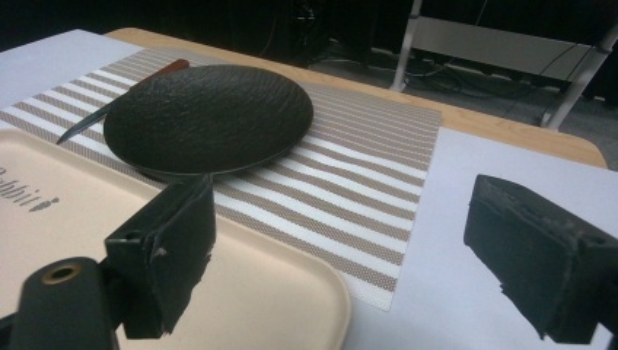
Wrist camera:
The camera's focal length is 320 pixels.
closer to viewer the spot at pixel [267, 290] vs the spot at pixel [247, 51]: the spot at pixel [267, 290]
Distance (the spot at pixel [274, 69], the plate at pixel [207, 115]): 19.9 centimetres
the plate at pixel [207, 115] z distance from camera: 34.8 centimetres
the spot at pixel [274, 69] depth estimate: 50.8 centimetres
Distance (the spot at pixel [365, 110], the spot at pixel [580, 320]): 34.3 centimetres
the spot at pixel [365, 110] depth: 38.8 centimetres
